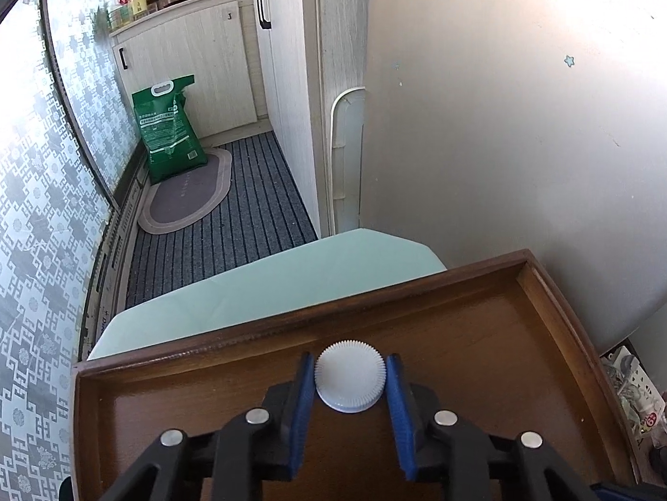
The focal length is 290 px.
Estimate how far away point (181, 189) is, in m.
0.938
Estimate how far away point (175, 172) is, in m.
0.993
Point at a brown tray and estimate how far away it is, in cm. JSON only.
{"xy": [488, 334], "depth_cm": 13.7}
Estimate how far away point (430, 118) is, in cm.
23.8
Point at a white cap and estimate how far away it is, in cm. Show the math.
Pixel: (351, 373)
Opposite edges: (350, 340), (350, 413)
Apparent size = 413 - 340 = 73 px
True size: about 3.1 cm
Distance = focal length * true size / apparent size = 290 * 3.1 / 73 = 12.3 cm
